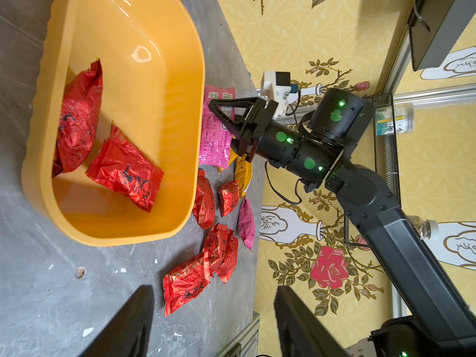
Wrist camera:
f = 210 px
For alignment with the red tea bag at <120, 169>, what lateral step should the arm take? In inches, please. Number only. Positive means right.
-3.4
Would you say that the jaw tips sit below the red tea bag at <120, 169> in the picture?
yes
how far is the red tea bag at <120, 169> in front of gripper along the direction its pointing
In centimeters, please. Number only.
11.7
